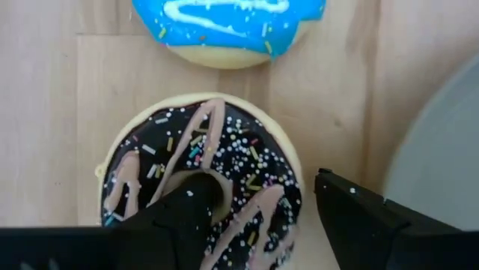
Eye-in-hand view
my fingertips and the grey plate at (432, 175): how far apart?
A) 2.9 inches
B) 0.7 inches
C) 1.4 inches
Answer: A
